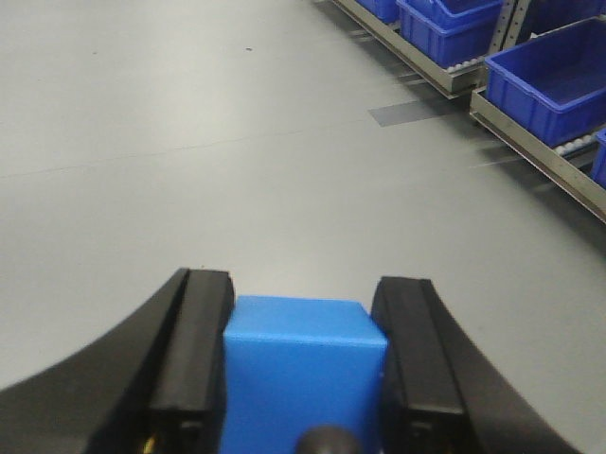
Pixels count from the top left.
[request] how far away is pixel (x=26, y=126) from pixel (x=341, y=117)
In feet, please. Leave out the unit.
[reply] 4.0
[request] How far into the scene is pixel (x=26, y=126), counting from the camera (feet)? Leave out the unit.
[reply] 5.9
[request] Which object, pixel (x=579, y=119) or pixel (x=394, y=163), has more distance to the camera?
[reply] pixel (x=394, y=163)
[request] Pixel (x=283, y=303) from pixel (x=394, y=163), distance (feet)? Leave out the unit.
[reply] 5.4
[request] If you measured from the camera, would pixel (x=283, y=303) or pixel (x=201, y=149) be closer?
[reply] pixel (x=283, y=303)
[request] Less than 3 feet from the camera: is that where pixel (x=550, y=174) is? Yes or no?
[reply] no
